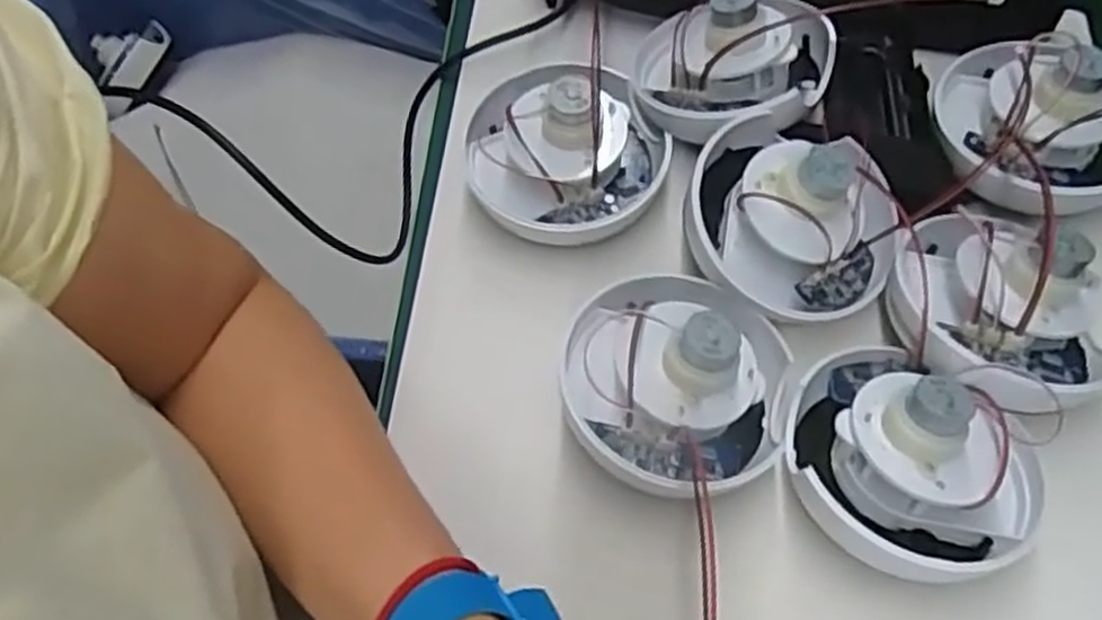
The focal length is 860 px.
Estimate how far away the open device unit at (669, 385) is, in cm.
38.4
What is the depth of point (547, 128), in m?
0.42
